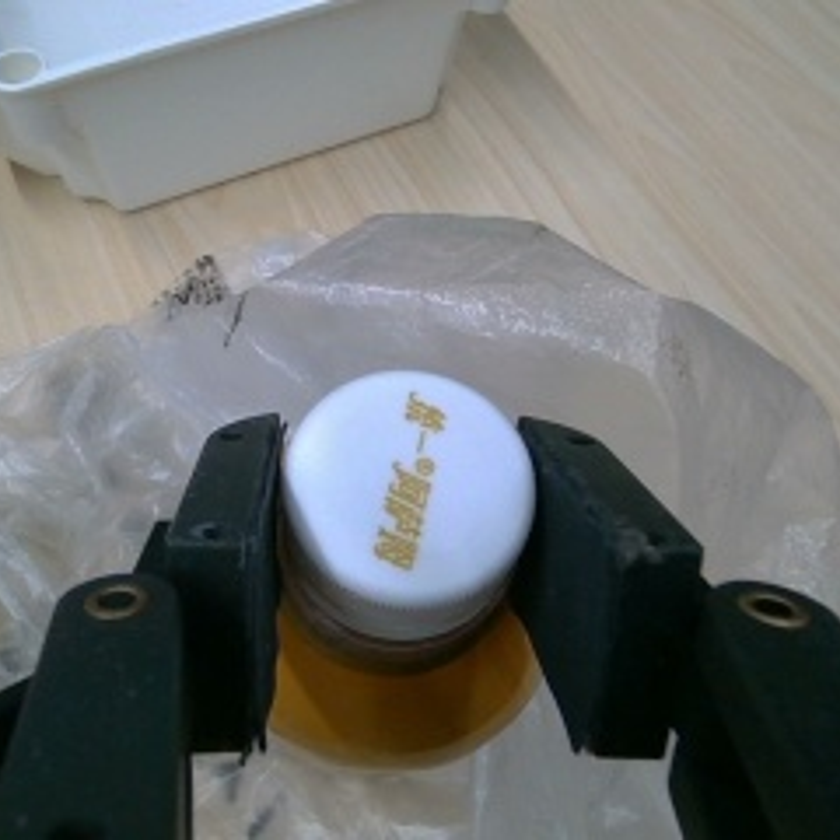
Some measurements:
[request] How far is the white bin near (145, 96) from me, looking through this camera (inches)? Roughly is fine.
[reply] That's 10 inches.
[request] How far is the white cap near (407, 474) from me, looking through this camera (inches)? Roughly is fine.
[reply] That's 3 inches.
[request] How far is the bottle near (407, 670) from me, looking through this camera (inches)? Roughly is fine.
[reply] That's 3 inches.
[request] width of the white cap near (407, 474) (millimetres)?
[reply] My estimate is 24 millimetres.
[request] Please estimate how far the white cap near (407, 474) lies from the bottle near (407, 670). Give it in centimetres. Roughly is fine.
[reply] It's about 3 centimetres.
